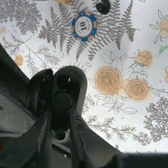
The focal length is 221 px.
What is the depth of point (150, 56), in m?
0.259
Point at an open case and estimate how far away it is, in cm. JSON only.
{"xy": [74, 77], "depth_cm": 15.7}
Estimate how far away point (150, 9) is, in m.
0.248
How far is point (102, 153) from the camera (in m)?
0.077
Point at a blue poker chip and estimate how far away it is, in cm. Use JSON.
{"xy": [83, 26], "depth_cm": 30.0}
